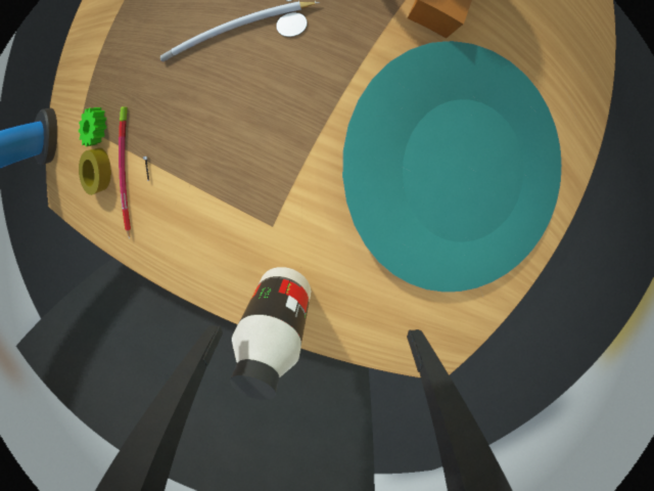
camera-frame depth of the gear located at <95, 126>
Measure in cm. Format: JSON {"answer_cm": 13.7}
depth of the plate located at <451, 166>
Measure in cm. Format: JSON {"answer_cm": 15.8}
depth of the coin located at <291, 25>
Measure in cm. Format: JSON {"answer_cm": 11.9}
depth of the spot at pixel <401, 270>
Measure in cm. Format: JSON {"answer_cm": 18.7}
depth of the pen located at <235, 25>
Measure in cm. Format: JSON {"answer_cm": 11.5}
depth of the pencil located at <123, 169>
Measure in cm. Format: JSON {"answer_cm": 16.9}
